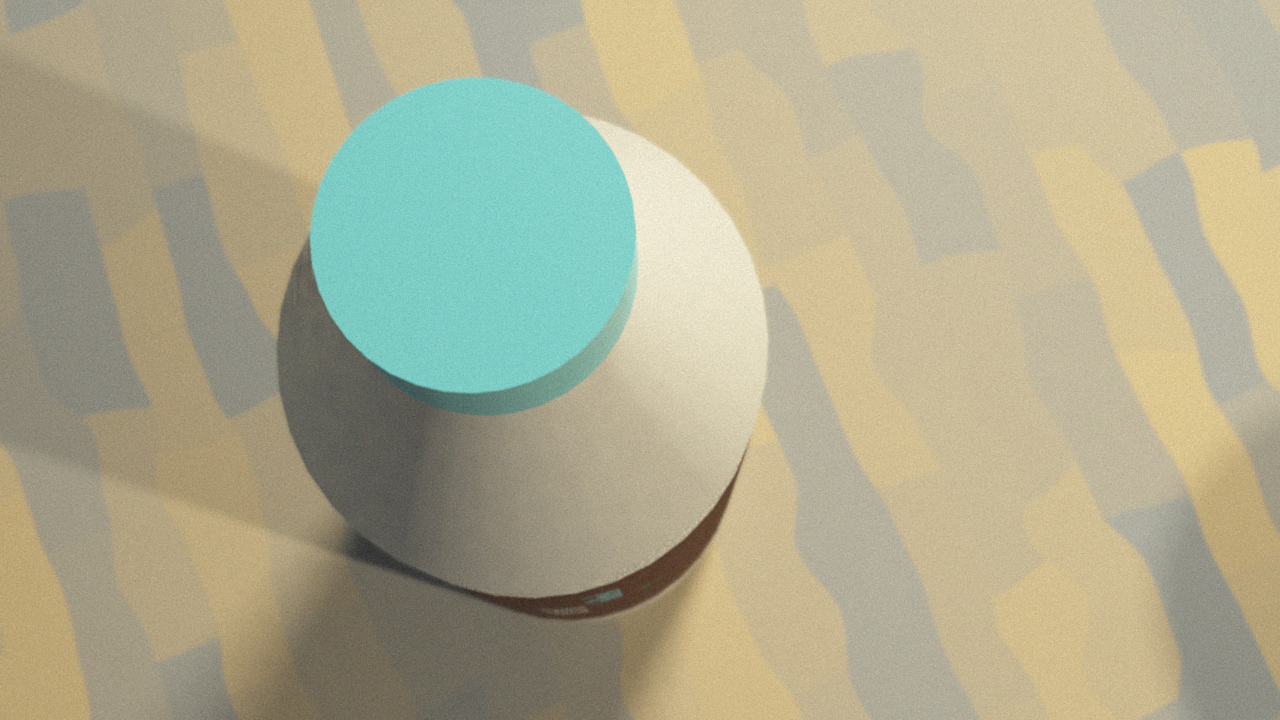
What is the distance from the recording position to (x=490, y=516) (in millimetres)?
181

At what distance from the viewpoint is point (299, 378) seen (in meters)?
0.191

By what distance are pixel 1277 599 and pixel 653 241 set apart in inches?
7.26

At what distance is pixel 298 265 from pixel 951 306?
0.514 ft

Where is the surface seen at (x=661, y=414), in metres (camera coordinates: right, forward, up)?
(0.002, 0.179, -0.006)

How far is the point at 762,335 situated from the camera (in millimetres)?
198

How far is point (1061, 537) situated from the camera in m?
0.309

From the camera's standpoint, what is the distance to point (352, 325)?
5.84 inches

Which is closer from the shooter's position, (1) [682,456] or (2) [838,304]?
(1) [682,456]

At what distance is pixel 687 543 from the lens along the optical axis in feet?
0.733

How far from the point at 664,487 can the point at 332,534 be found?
140mm

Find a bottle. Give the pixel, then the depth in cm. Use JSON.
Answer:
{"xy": [507, 333], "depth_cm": 14.8}

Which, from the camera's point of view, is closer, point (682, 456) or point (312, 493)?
point (682, 456)

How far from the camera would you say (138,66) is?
330mm

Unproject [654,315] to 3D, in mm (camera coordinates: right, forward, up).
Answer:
(2, 173, 5)

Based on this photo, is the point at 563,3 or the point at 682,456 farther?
the point at 563,3

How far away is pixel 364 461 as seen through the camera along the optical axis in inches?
7.22
